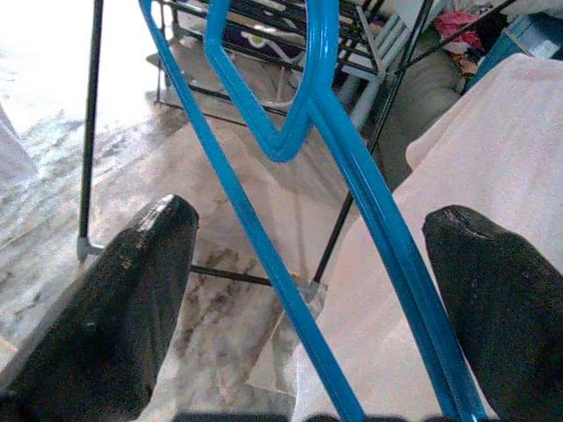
Relative to the camera, pixel (118, 197) sits at a depth of 93.8 cm.
In this photo, of pixel (471, 90) and pixel (159, 326), the one closer to the camera is pixel (159, 326).
Pixel (126, 158) lies at roughly 102.9 cm from the camera.
When pixel (384, 253) and pixel (36, 140) are compared by distance to the camera, the closer is pixel (384, 253).
The real-world distance between pixel (159, 326) and pixel (36, 140) is approximately 113.1 cm.
Pixel (177, 130) has a depth from the camera of 116.6 cm.
